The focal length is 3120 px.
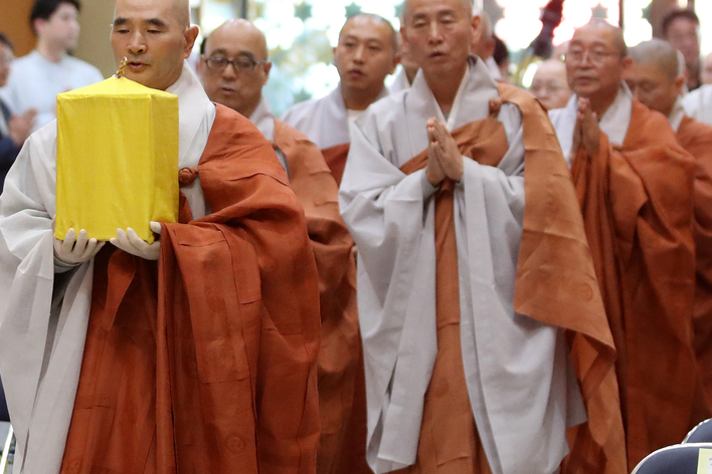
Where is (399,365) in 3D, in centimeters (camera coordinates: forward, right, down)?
(815, 11, 33)

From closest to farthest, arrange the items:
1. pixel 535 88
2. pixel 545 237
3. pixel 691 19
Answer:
1. pixel 545 237
2. pixel 535 88
3. pixel 691 19

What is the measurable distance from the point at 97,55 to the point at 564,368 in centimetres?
1190

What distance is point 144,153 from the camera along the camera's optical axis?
592 cm

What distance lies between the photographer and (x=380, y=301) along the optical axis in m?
8.27

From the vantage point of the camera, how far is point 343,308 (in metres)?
8.99

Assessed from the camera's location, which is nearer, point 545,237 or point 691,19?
point 545,237

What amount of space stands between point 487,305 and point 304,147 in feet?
3.87

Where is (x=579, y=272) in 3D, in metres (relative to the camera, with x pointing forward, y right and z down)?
(8.07, 0.58, 0.09)

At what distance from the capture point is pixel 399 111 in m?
8.45

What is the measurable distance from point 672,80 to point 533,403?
161 inches

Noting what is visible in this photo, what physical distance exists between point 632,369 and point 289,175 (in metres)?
1.88

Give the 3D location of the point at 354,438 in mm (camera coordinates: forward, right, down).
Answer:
(9765, -5, 630)

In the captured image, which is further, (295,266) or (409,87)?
(409,87)

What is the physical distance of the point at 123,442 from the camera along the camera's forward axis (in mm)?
6106

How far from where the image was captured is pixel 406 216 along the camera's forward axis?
8.14 m

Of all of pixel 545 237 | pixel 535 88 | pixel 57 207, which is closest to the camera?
pixel 57 207

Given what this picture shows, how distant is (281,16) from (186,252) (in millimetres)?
13836

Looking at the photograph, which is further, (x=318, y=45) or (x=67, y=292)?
(x=318, y=45)

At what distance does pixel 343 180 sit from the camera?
8520 mm

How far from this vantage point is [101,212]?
19.5ft

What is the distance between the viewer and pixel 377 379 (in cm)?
820

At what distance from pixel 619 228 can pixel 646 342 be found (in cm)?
48
